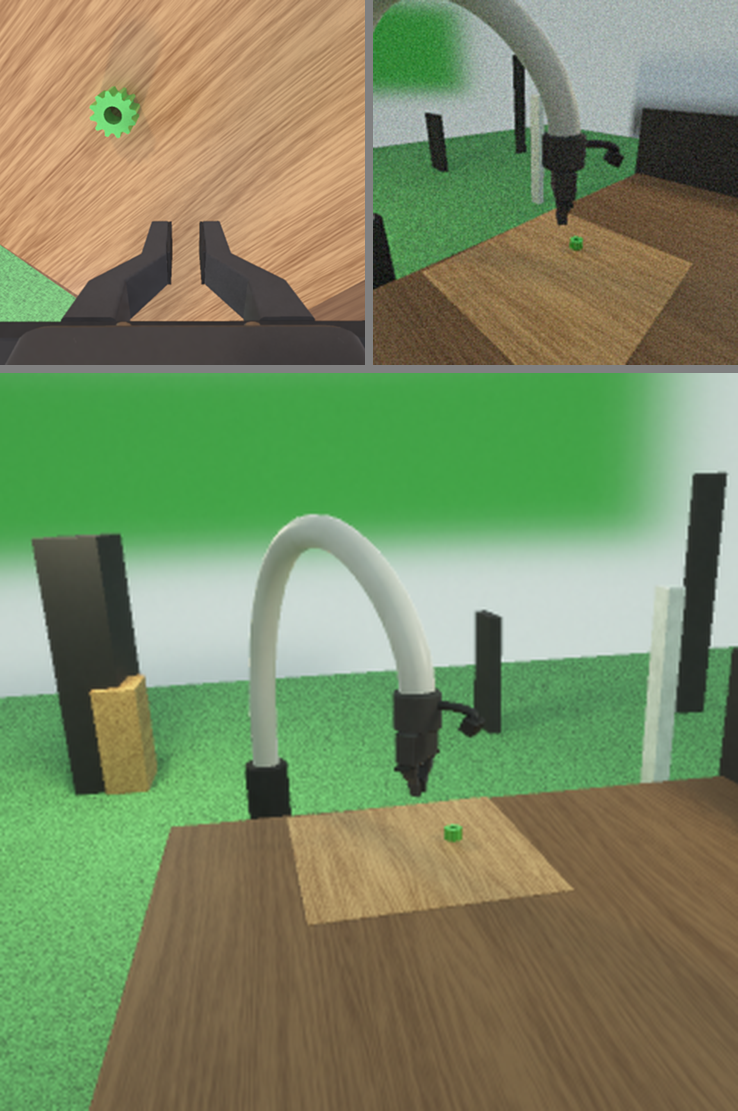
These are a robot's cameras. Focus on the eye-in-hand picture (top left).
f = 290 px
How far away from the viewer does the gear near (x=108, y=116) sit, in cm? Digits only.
18.4
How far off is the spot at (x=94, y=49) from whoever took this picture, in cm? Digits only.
17.7
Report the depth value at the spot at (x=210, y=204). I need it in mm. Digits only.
228
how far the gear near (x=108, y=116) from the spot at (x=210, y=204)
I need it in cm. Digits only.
10.1
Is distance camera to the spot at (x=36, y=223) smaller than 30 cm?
yes
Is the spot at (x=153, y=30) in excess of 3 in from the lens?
yes
